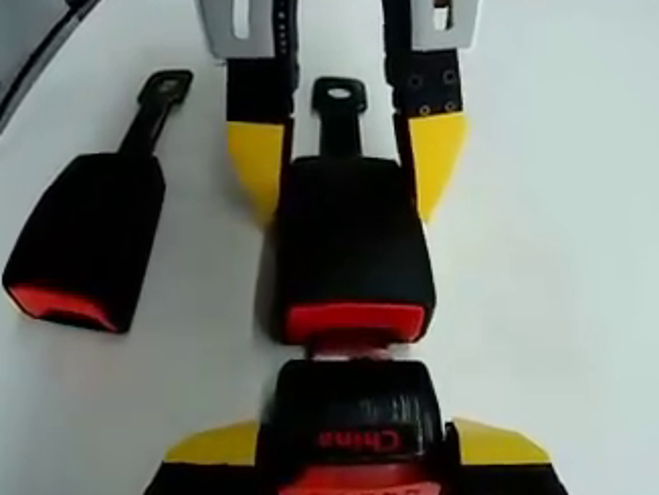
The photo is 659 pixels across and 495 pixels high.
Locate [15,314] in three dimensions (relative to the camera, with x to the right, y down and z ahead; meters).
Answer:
(-0.137, 0.029, 0.149)

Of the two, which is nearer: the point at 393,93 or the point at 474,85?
the point at 393,93

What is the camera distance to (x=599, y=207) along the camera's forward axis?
20.7 cm

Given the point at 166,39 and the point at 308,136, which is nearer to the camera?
the point at 308,136

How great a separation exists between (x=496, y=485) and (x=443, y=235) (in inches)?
4.93

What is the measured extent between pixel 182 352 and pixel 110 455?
4.8 centimetres

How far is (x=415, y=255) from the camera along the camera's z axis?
144 mm

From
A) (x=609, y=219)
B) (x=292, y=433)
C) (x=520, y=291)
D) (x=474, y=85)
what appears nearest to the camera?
(x=292, y=433)

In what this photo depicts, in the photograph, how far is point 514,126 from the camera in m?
0.236

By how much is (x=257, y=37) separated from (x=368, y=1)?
0.225 m

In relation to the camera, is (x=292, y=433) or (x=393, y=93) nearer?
(x=292, y=433)

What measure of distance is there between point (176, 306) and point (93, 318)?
34mm

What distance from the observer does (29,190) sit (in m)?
0.186

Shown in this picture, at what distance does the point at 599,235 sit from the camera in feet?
0.642

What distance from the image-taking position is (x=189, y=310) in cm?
15.8

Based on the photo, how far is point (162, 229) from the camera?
17.8 centimetres

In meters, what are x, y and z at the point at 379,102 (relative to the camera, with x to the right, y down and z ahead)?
(0.028, -0.082, 0.232)

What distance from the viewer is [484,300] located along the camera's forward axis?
0.557 ft

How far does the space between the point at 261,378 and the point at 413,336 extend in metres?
0.055

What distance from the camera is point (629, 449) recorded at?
133 mm

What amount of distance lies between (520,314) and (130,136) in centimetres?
19.9

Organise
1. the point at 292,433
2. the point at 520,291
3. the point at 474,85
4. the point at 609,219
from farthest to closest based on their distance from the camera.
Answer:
the point at 474,85
the point at 609,219
the point at 520,291
the point at 292,433

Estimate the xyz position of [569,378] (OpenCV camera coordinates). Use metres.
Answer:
(0.098, 0.054, 0.151)
